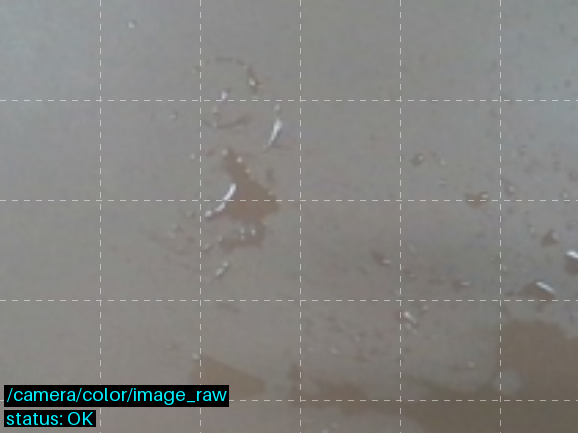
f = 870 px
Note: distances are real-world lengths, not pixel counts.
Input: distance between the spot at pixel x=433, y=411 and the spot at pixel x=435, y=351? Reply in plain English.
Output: Around 0.044m, point to point.
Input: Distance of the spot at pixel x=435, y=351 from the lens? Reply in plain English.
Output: It's roughly 0.609m from the lens.
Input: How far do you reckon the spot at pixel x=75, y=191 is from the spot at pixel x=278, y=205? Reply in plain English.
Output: Around 0.136m, point to point.
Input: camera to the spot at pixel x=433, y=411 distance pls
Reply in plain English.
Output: Approximately 0.614m.
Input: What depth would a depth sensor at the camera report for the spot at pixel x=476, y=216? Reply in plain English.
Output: Depth: 0.602m.
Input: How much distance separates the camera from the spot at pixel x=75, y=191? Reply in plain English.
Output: The spot at pixel x=75, y=191 sits about 0.575m away.
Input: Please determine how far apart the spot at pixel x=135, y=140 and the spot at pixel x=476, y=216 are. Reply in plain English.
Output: 0.235m
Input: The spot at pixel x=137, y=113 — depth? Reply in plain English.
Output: That's 0.573m.
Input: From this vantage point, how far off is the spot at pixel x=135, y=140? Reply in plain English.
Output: The spot at pixel x=135, y=140 sits about 0.575m away.
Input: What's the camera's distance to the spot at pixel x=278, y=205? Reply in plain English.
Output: 0.588m from the camera.
